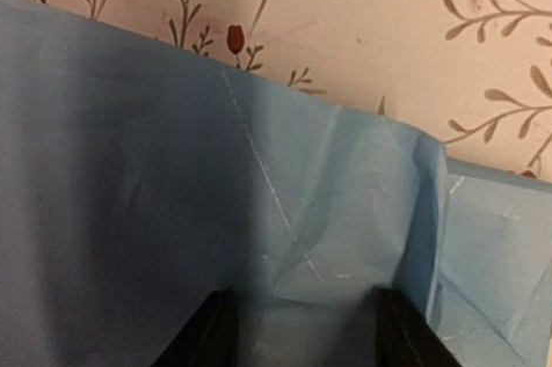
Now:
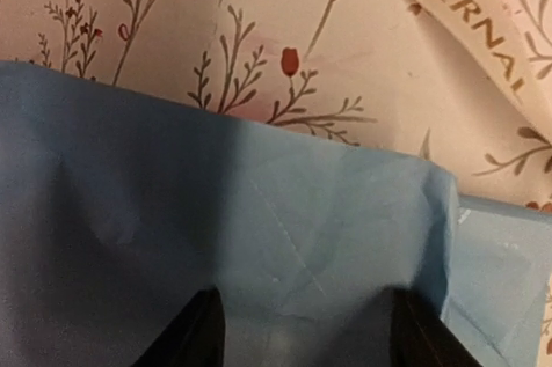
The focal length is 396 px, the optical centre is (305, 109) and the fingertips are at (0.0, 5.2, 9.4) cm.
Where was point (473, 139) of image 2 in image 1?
[434, 104]
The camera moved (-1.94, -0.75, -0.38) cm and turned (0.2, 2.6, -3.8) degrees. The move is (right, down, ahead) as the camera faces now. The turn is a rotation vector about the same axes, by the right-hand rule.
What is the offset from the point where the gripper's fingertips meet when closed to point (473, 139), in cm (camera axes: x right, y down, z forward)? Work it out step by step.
Same point in image 1: (434, 104)
Lens distortion: too large to triangulate
Depth by eye ≈ 11.0 cm
Right of the camera ≈ 5.0 cm
Down from the camera ≈ 0.9 cm
From the fingertips = (right, down, depth) − fingertips = (5.0, 0.9, 11.0) − (0.0, 5.2, 9.4) = (5.0, -4.3, 1.6) cm
Between the fingers? no
